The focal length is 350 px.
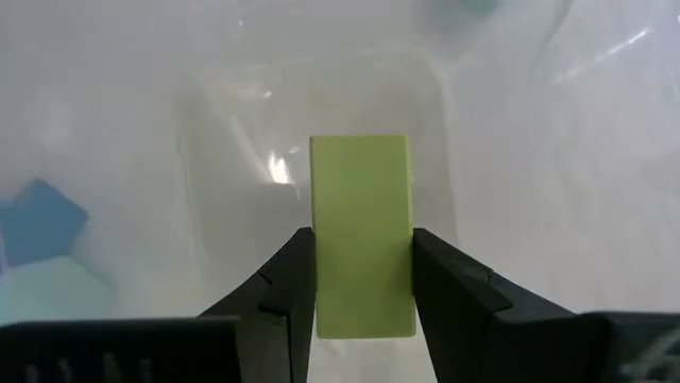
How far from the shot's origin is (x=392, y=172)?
4.25 inches

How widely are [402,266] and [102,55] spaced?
0.16 m

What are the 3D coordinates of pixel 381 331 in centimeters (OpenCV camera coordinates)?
(1.3, 4.2, 10.4)

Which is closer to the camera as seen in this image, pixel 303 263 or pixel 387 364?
pixel 303 263

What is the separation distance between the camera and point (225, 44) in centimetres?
15.7

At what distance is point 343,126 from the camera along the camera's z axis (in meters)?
0.16

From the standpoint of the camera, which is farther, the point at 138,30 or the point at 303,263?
the point at 138,30

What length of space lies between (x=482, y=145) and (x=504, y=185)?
2.1 cm

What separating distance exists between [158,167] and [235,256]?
0.06 metres

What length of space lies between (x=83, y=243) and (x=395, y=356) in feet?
0.52

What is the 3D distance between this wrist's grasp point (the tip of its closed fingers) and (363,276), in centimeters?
0.9

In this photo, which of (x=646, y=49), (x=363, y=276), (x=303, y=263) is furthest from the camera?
(x=646, y=49)

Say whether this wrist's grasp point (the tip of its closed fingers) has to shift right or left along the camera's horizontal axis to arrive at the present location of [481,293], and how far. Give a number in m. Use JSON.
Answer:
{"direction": "right", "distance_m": 0.018}

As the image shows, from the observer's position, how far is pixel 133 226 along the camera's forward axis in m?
0.16

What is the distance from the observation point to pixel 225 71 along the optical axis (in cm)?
15.8

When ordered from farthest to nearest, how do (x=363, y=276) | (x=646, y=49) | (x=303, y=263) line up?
(x=646, y=49) > (x=363, y=276) > (x=303, y=263)

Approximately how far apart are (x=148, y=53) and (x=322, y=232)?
123 millimetres

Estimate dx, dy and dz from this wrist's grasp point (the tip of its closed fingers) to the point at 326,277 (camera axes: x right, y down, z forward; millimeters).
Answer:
(-14, 8, -4)

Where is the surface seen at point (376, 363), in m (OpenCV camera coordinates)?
(0.018, 0.082, 0.163)

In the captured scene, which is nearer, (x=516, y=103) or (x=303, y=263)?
(x=303, y=263)

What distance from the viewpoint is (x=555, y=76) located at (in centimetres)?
15.3

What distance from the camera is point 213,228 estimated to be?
0.16m

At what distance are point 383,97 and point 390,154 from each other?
5.7cm

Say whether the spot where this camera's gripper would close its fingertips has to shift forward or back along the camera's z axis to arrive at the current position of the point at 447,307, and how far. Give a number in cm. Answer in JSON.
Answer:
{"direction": "back", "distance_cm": 2.9}

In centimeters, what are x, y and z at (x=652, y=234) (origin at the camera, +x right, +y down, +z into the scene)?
(14.3, 2.0, 15.6)

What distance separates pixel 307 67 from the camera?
0.16 m

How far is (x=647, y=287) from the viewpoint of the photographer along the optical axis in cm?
15.7
